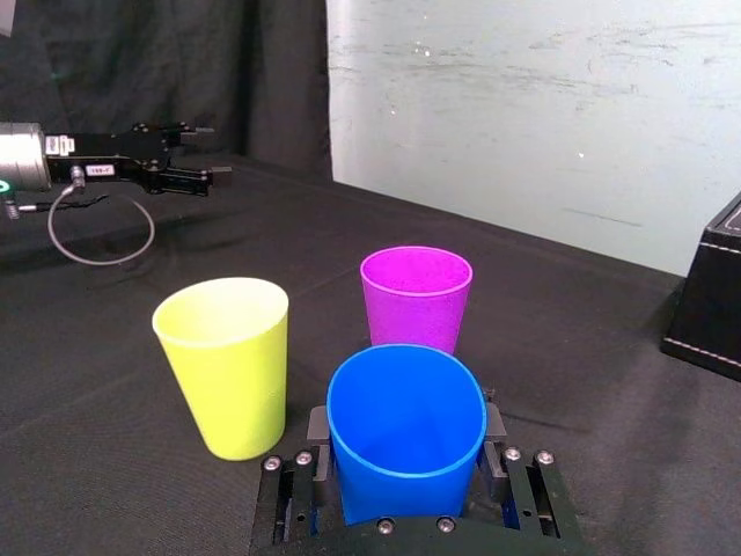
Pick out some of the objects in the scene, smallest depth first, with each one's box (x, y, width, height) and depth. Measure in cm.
- yellow plastic cup: [152, 277, 136, 184], 19.4 cm
- purple plastic cup: [360, 246, 114, 108], 23.8 cm
- black leather box: [661, 195, 80, 185], 30.0 cm

